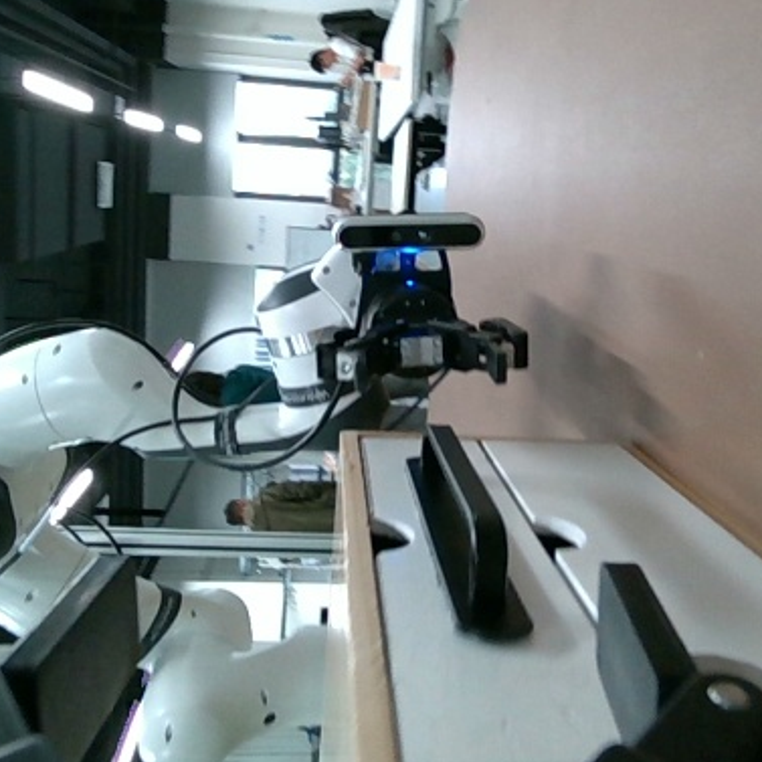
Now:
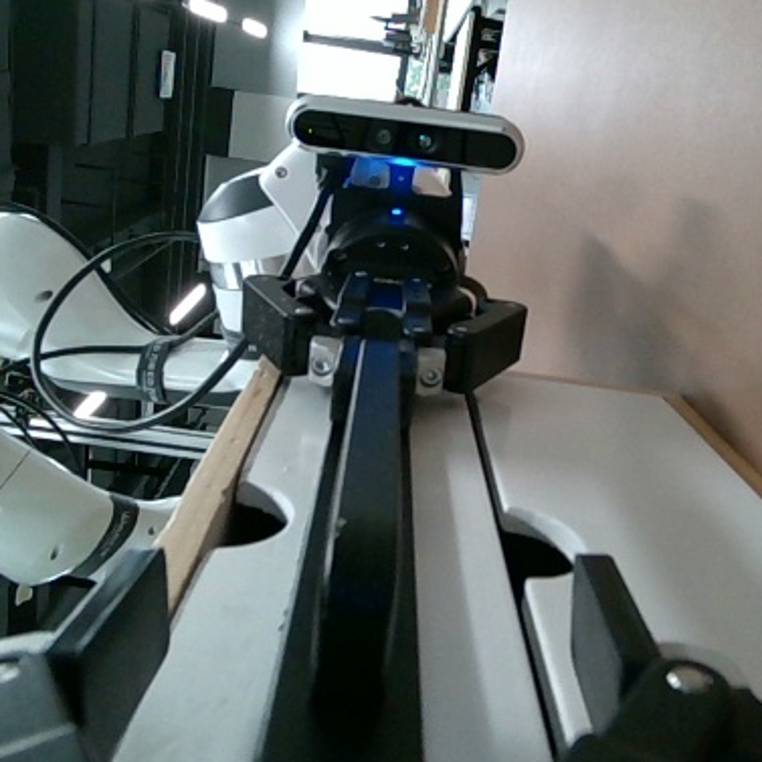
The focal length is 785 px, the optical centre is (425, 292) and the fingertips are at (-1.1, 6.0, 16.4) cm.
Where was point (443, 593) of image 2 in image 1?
[516, 563]
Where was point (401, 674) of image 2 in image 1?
[512, 600]
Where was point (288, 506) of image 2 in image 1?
[406, 529]
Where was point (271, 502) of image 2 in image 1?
[392, 529]
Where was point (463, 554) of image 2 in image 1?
[519, 544]
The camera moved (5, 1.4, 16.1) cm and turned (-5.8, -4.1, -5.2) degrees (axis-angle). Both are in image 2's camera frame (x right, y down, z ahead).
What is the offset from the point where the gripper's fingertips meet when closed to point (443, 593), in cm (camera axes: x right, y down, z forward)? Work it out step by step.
Same point in image 1: (516, 563)
Lens distortion: small
Without the rotation = (516, 563) rotated by (5.8, 4.1, 5.2) degrees = (549, 488)
Disparity in x = 549 − 443 = 106 px
Pixels from centre = 549 − 425 = 124 px
Depth = (focal length × move right − pixels from centre × move ahead) ÷ disparity = (785 × 5 − 124 × 16.1) ÷ 106 = (3925 − 1996.4) ÷ 106 = 1928.6 ÷ 106 = 18.2 cm
Right of the camera = (x − centre x) × depth ÷ focal length = (443 − 425) × 18.2 ÷ 785 = 0.4 cm
Down from the camera = (y − centre y) × depth ÷ focal length = (593 − 292) × 18.2 ÷ 785 = 7.0 cm
Offset = (right, down, depth) − fingertips = (0.4, 7.0, 18.2) − (-1.1, 6.0, 16.4) = (1.5, 1.0, 1.8) cm
Would the fingertips close on that exact spot? no
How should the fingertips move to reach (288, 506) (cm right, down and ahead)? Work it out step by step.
Same point in image 1: (406, 529)
Lens distortion: small
Without the rotation = (406, 529) rotated by (5.8, 4.1, 5.2) degrees = (445, 445)
Disparity in x = 445 − 288 = 157 px
Pixels from centre = 445 − 425 = 20 px
Depth = (focal length × move right − pixels from centre × move ahead) ÷ disparity = (785 × 5 − 20 × 16.1) ÷ 157 = (3925 − 322) ÷ 157 = 3603 ÷ 157 = 22.9 cm
Right of the camera = (x − centre x) × depth ÷ focal length = (288 − 425) × 22.9 ÷ 785 = -4.0 cm
Down from the camera = (y − centre y) × depth ÷ focal length = (506 − 292) × 22.9 ÷ 785 = 6.2 cm
Offset = (right, down, depth) − fingertips = (-4.0, 6.2, 22.9) − (-1.1, 6.0, 16.4) = (-2.9, 0.2, 6.5) cm
Would the fingertips close on that exact spot? no
